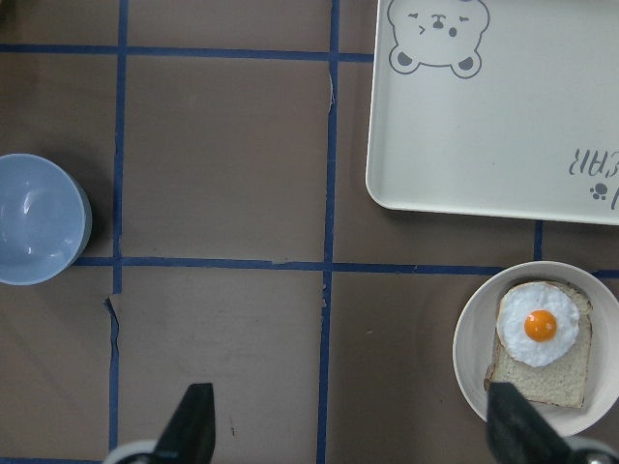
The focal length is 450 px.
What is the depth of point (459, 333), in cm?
49.4
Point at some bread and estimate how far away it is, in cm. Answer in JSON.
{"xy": [557, 382], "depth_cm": 49.7}
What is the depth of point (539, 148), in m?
0.51
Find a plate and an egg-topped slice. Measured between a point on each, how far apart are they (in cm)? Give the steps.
Plate: pixel (474, 335), depth ≈ 50.6 cm
Egg-topped slice: pixel (538, 316), depth ≈ 48.3 cm
Offset across the image ≈ 6.6 cm
Depth offset = 50.6 − 48.3 = 2.3 cm
Straight-line distance = √(offset across the image² + depth offset²) = √(6.6² + 2.3²) = 7.0 cm
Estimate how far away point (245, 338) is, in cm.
51.4
